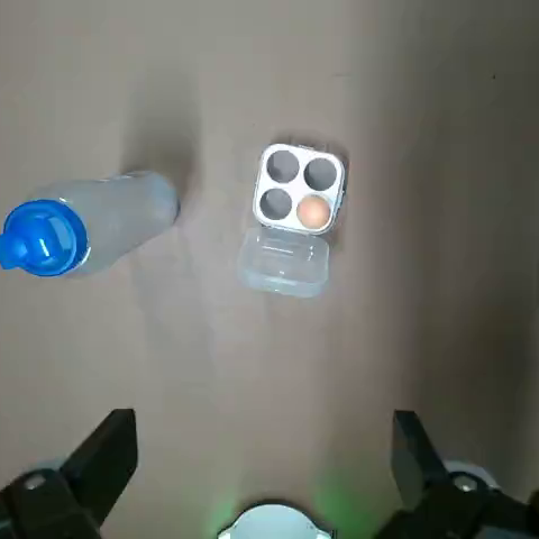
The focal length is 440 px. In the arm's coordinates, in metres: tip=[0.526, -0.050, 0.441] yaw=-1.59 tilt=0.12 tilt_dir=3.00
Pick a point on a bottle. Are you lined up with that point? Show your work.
Bottle: at (75, 227)
Going straight down, the gripper lands at: (294, 233)
Offset right in the picture ≈ -0.175 m
Offset up in the picture ≈ 0.040 m
Picture right, in the arm's axes = (cos(yaw), sin(yaw)) = (cos(-1.59), sin(-1.59)) = (-0.019, -1.000)
Picture up, in the arm's axes = (-sin(yaw), cos(yaw)) = (1.000, -0.019)
Move = offset right × picture right + offset up × picture up = -0.175 × (-0.019, -1.000) + 0.040 × (1.000, -0.019) = (0.043, 0.174) m
Target = tip + move = (0.526, -0.050) + (0.043, 0.174) = (0.569, 0.124) m
Distance to move = √(0.043² + 0.174²) = 0.179 m
Lined up (within 0.02 m)? 0.179 ≥ 0.02, so no
